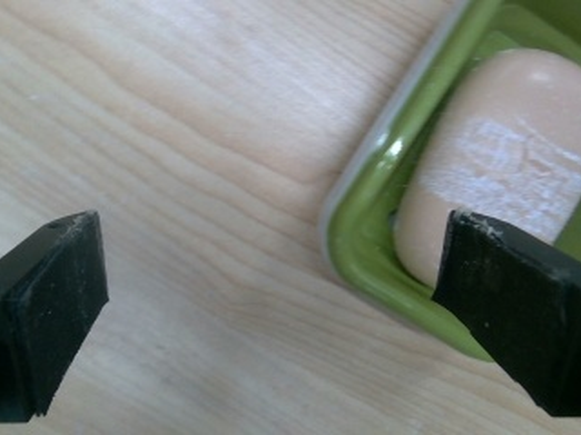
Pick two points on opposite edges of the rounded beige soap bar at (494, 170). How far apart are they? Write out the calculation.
Actual size ≈ 5.8 cm
Endpoints: (430, 138), (573, 209)
Apparent size = √((573 − 430)² + (209 − 138)²) = 160 px
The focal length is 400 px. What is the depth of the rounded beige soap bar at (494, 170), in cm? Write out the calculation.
Distance = focal length × actual size ÷ apparent size = 400 × 5.8 ÷ 160 = 14.5 cm
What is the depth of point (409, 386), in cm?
17.8
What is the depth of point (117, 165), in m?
0.170
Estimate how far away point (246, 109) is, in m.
0.167
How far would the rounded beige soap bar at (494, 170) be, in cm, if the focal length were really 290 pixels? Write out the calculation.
Distance = focal length × actual size ÷ apparent size = 290 × 5.8 ÷ 160 = 10.5 cm
